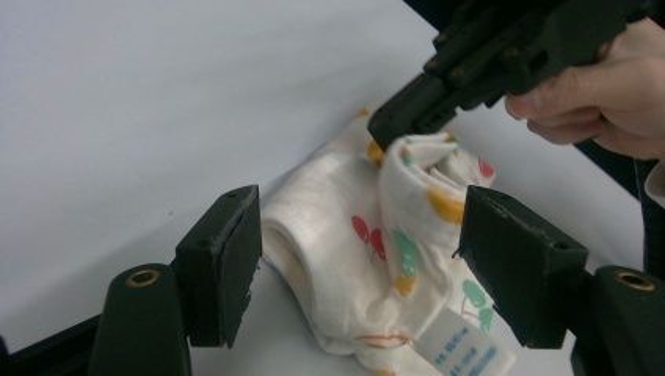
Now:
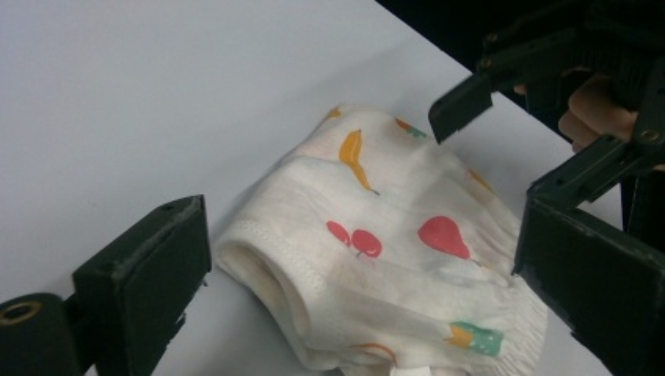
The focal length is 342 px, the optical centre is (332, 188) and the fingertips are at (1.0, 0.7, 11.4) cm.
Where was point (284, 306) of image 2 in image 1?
[305, 291]
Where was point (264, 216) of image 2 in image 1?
[296, 202]
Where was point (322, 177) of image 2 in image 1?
[351, 172]
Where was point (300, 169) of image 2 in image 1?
[331, 163]
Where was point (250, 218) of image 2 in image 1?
[283, 202]
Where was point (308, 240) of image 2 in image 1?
[331, 230]
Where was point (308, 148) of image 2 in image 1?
[339, 143]
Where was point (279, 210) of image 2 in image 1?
[310, 198]
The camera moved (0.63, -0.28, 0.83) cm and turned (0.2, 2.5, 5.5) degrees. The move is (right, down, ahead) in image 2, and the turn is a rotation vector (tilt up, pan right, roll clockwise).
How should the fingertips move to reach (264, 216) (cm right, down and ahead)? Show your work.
In image 1: (296, 202)
Lens distortion: small
With the camera's turn undone = (296, 202) rotated by (-0.2, -2.5, -5.5) degrees = (282, 207)
Parallax in x = 282 − 264 = 18 px
Pixels from centre = 282 − 332 = -50 px
Depth = (focal length × move right − pixels from centre × move ahead) ÷ parallax = (342 × 0.63 − (-50) × 0.83) ÷ 18 = (215.46 − (-41.5)) ÷ 18 = 256.96 ÷ 18 = 14.3 cm
Right of the camera = (x − centre x) × depth ÷ focal length = (264 − 332) × 14.3 ÷ 342 = -2.8 cm
Down from the camera = (y − centre y) × depth ÷ focal length = (216 − 188) × 14.3 ÷ 342 = 1.2 cm
From the fingertips = (right, down, depth) − fingertips = (-2.8, 1.2, 14.3) − (1.0, 0.7, 11.4) = (-3.8, 0.5, 2.9) cm
Between the fingers? no
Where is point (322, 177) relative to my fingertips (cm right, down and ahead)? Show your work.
In image 1: (351, 172)
Lens distortion: small
With the camera's turn undone = (351, 172) rotated by (-0.2, -2.5, -5.5) degrees = (335, 172)
Parallax in x = 335 − 322 = 13 px
Pixels from centre = 335 − 332 = 3 px
Depth = (focal length × move right − pixels from centre × move ahead) ÷ parallax = (342 × 0.63 − 3 × 0.83) ÷ 13 = (215.46 − 2.49) ÷ 13 = 212.97 ÷ 13 = 16.4 cm
Right of the camera = (x − centre x) × depth ÷ focal length = (322 − 332) × 16.4 ÷ 342 = -0.5 cm
Down from the camera = (y − centre y) × depth ÷ focal length = (177 − 188) × 16.4 ÷ 342 = -0.5 cm
From the fingertips = (right, down, depth) − fingertips = (-0.5, -0.5, 16.4) − (1.0, 0.7, 11.4) = (-1.5, -1.2, 5.0) cm
Between the fingers? no
